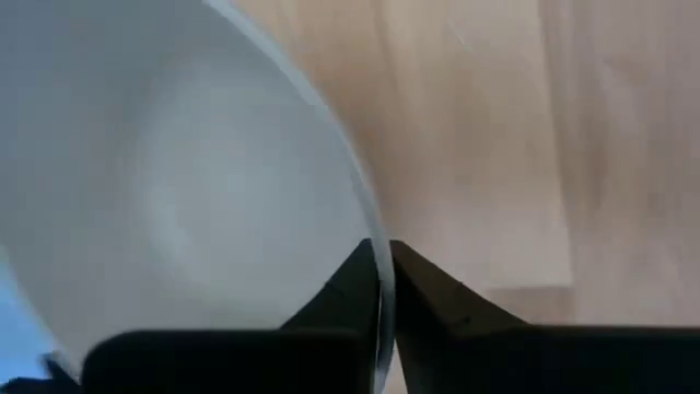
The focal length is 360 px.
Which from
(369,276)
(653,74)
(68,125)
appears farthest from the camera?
(68,125)

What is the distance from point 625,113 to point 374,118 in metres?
0.092

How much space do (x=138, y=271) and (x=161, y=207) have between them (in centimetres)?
3.0

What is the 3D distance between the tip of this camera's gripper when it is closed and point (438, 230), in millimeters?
60

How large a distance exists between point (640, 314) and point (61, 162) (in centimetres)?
24.4

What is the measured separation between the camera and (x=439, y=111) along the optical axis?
0.146 meters

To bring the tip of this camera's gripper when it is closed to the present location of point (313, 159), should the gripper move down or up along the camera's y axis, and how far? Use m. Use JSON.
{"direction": "up", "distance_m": 0.035}

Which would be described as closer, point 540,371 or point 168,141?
point 540,371

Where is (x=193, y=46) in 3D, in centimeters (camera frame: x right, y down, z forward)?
(-6.0, -5.9, 13.7)

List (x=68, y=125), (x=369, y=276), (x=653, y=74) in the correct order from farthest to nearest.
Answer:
(x=68, y=125), (x=653, y=74), (x=369, y=276)

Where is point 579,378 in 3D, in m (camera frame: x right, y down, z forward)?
(0.023, 0.018, 0.035)

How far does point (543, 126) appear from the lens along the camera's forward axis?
0.134m

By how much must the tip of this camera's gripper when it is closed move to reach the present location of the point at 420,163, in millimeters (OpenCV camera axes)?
(21, -34, 46)

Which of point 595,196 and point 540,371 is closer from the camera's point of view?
point 540,371

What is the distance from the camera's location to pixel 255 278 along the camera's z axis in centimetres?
16.0

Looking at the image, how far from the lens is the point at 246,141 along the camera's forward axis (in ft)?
0.497

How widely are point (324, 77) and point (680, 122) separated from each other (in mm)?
133

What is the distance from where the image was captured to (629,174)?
129 mm

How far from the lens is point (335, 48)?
0.153 meters

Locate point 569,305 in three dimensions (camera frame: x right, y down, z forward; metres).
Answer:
(0.095, 0.046, 0.151)

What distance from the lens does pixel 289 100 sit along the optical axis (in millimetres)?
144

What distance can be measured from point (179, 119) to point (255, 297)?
8.4 centimetres

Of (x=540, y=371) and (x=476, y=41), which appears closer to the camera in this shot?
(x=540, y=371)

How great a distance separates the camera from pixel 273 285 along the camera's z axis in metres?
0.158

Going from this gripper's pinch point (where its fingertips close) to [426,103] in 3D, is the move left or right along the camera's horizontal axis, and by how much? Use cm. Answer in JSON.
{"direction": "right", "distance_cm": 2.1}

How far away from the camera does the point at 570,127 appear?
5.16 inches

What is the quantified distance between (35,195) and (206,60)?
0.087 metres
